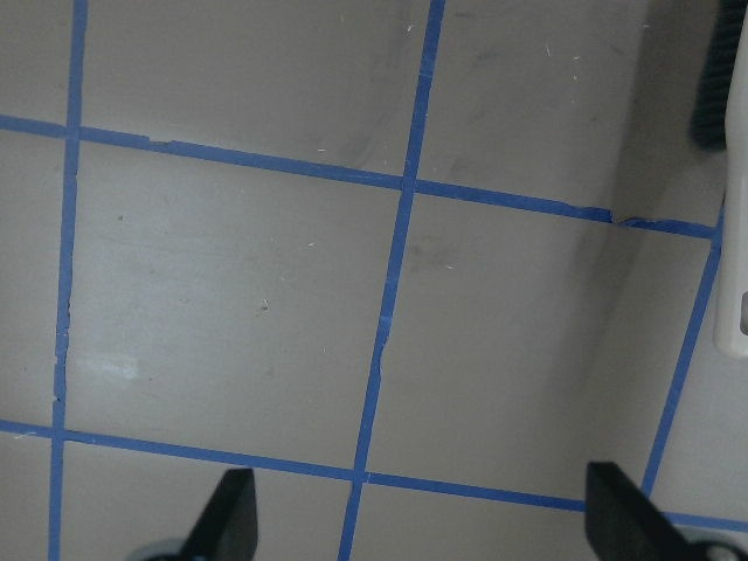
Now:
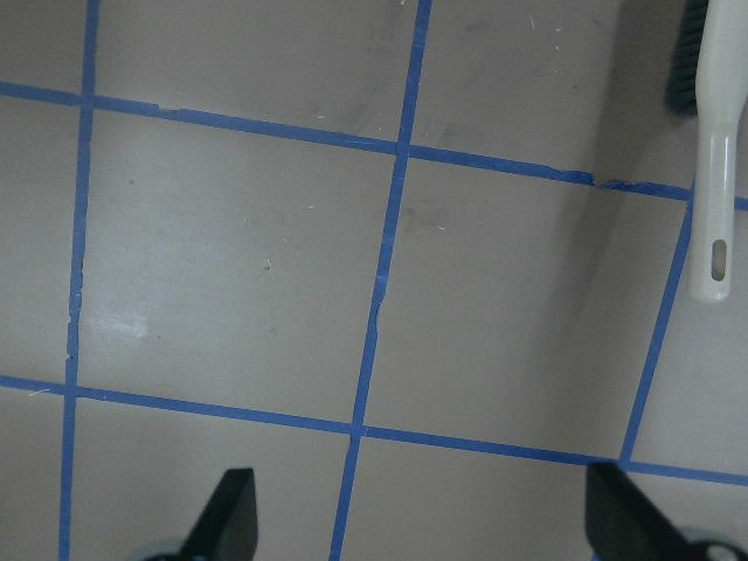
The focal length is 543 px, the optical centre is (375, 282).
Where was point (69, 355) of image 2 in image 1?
[56, 397]
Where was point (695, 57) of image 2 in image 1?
[723, 88]
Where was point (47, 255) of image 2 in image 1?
[32, 294]
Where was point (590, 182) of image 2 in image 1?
[608, 220]
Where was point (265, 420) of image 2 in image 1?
[262, 465]
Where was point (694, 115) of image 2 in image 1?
[722, 150]
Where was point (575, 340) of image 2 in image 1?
[590, 384]
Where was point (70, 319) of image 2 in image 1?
[57, 360]
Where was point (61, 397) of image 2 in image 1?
[48, 441]
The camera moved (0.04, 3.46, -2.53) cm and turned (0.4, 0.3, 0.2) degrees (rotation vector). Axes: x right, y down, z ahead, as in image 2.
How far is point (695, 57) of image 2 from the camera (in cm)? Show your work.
Same point in image 1: (723, 88)
Lens distortion: small
Without the rotation = (723, 88) rotated by (-0.4, -0.3, -0.2) degrees = (717, 92)
Shift in y = 92 - 57 = 35 px
Pixels from centre = 92 - 282 = -190 px
Depth = (focal length * move down - pixels from centre * move ahead) / shift = (543 * 3.46 - (-190) * (-2.53)) / 35 = (1878.78 - 480.7) / 35 = 1398.08 / 35 = 39.9 cm
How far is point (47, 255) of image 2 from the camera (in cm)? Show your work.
Same point in image 1: (32, 294)
Lens distortion: small
Without the rotation = (32, 294) rotated by (-0.4, -0.3, -0.2) degrees = (28, 299)
Shift in y = 299 - 255 = 44 px
Pixels from centre = 299 - 282 = 17 px
Depth = (focal length * move down - pixels from centre * move ahead) / shift = (543 * 3.46 - 17 * (-2.53)) / 44 = (1878.78 - (-43.01)) / 44 = 1921.79 / 44 = 43.7 cm
